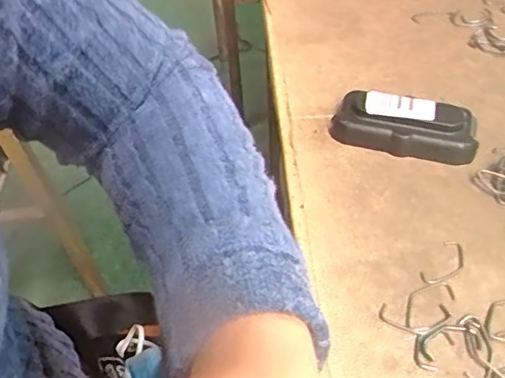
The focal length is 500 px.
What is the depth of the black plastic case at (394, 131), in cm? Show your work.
Edges: (332, 117), (478, 142)
Actual size ≈ 11.7 cm
Size in pixels = sqrt((478 - 332)^2 + (142 - 117)^2) = 148 px
Distance = focal length * actual size / size in pixels = 500 * 11.7 / 148 = 39.5 cm
